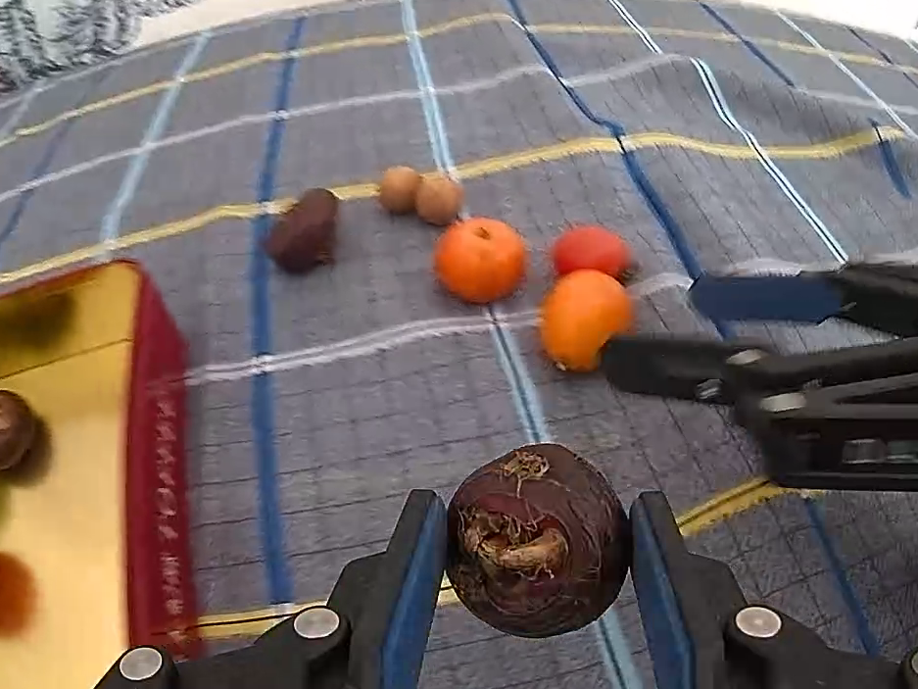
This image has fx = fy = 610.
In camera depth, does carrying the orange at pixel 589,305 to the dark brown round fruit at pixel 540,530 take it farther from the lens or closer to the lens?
closer
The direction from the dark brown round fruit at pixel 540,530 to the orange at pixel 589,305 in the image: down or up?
up
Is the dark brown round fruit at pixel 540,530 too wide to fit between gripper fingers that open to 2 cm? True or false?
True.
